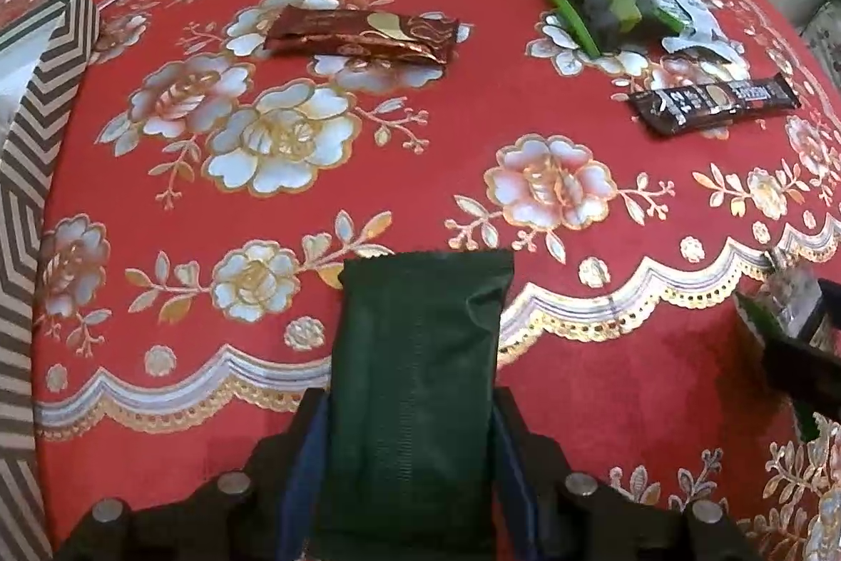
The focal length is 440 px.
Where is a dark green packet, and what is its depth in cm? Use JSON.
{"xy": [405, 495], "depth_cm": 10.2}
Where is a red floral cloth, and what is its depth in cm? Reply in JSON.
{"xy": [219, 176], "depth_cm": 15.2}
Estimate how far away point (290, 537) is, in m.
0.07
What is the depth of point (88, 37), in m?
0.17
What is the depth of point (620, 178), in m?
0.16
